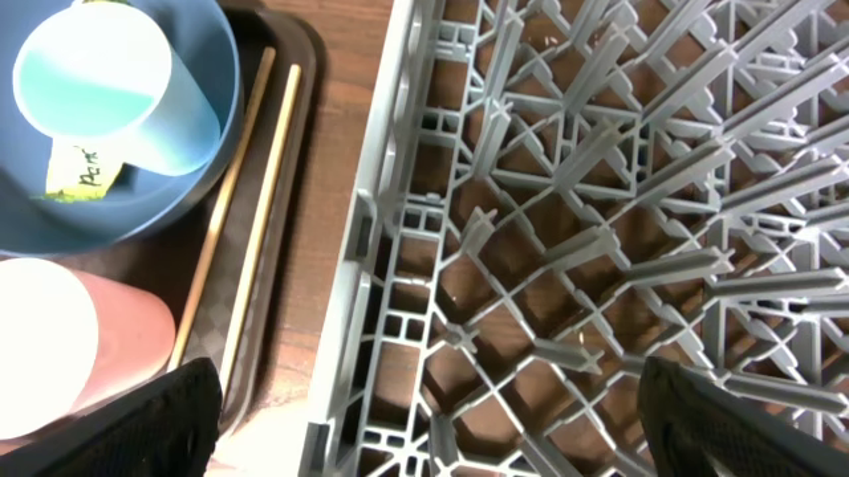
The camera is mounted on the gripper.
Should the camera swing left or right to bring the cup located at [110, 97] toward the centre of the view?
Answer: Left.
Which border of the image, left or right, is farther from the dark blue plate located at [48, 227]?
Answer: Right.
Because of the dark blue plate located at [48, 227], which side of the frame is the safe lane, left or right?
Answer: Right.
